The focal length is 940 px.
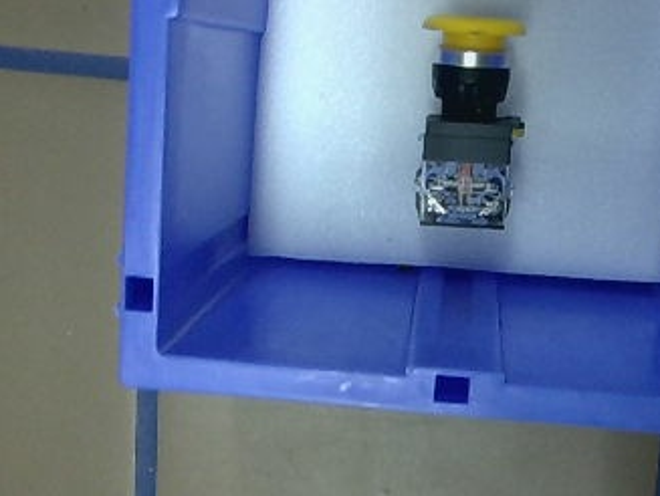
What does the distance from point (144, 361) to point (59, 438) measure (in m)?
0.181

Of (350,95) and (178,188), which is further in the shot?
(350,95)

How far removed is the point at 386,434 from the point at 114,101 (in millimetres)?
191

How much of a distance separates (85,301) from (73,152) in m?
0.067

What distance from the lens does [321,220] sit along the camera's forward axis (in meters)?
0.384

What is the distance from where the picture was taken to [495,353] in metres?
0.298

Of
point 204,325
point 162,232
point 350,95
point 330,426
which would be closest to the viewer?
point 162,232

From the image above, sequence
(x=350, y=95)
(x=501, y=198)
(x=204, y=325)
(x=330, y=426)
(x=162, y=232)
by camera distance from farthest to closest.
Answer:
(x=330, y=426), (x=350, y=95), (x=501, y=198), (x=204, y=325), (x=162, y=232)

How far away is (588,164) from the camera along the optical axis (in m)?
0.365

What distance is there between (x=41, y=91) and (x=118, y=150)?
1.59 inches

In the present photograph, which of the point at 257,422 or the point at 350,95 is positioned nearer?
the point at 350,95

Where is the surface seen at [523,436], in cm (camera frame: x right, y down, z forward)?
(8.8, 8.7, 42.5)

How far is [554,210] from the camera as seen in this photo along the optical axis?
14.57 inches

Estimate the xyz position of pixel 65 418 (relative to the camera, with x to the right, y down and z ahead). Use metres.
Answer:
(-0.119, 0.077, 0.450)

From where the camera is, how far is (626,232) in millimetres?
367

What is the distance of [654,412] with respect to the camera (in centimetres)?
27.4

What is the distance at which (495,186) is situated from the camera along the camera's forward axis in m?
0.343

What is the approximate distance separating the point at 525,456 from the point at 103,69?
25.4 cm

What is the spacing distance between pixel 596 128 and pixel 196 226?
16.1 cm

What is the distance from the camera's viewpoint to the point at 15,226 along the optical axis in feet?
1.422

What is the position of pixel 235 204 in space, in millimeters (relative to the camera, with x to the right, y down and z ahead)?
(-36, -17, 364)

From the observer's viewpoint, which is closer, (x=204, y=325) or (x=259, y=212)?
(x=204, y=325)

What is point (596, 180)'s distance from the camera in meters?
0.365
